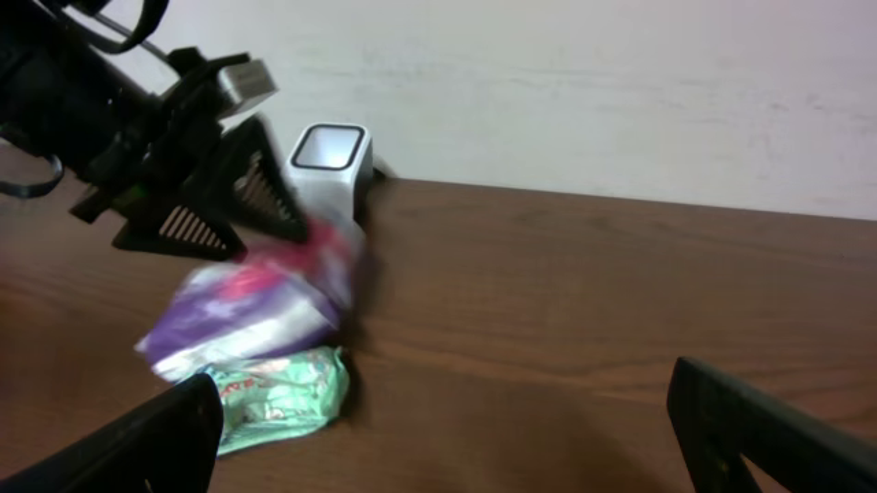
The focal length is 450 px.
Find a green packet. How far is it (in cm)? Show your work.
Location: (281, 392)
Edge pixels: (271, 360), (288, 437)
Span in pixels = √((288 − 271)² + (437 − 360)²) = 79 px
True span ≈ 4.8 cm
Depth = focal length × true span / span in pixels = 450 × 4.8 / 79 = 27.3 cm
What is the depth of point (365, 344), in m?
0.35
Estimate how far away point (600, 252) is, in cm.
47.5
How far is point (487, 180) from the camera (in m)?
0.62
